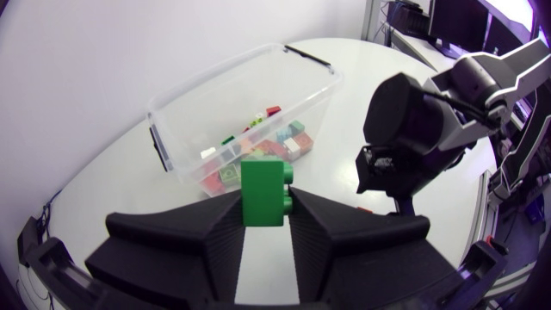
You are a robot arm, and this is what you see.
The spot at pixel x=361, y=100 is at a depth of 50.2 cm.
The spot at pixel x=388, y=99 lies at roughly 13.8 cm from the camera.
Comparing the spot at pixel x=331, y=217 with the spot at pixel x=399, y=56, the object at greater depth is the spot at pixel x=399, y=56.
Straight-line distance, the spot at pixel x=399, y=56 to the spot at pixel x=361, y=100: 49.7 cm.
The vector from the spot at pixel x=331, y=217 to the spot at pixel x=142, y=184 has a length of 45.2 cm.
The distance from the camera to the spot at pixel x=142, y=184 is 37.6 cm.
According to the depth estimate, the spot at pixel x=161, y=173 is 39.4 cm from the camera.
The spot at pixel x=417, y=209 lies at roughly 28.8 cm from the camera.
